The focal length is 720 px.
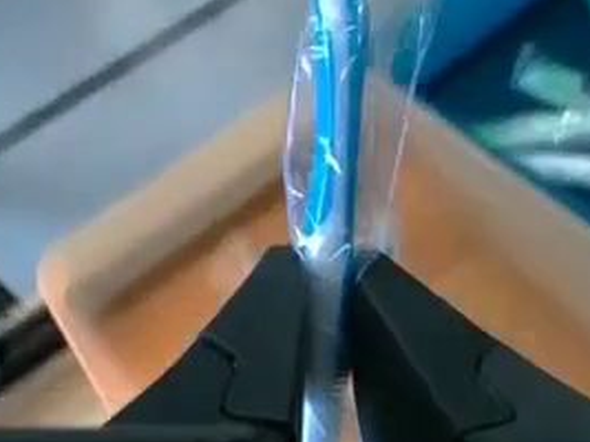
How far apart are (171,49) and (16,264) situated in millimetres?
702

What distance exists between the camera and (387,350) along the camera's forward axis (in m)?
0.077

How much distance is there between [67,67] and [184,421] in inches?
78.58

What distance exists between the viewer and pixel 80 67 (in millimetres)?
1896

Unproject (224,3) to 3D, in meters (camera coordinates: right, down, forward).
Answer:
(-0.199, -0.606, 1.948)

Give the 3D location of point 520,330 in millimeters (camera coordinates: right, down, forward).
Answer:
(98, 47, 324)

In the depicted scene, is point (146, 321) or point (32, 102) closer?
point (146, 321)

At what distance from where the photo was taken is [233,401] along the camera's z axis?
0.210 feet

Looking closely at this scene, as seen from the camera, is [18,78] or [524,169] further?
[18,78]

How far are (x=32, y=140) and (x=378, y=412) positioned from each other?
1.819 m

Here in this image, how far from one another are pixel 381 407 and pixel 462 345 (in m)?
0.012

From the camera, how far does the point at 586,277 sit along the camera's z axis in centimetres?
29.0

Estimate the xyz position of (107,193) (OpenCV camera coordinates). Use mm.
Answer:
(-426, -63, 1597)

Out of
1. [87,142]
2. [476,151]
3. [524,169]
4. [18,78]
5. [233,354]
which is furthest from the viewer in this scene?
[18,78]

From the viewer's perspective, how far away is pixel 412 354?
73mm

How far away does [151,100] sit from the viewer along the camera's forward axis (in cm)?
176.2

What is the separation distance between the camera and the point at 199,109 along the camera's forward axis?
1.704 m

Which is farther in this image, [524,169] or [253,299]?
[524,169]

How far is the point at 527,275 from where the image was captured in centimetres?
32.6

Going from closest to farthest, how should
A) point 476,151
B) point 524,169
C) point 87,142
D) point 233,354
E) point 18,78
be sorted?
point 233,354, point 476,151, point 524,169, point 87,142, point 18,78

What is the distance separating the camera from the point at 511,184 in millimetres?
301

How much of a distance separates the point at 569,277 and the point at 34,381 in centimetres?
25.2

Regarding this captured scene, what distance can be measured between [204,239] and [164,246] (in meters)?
0.021
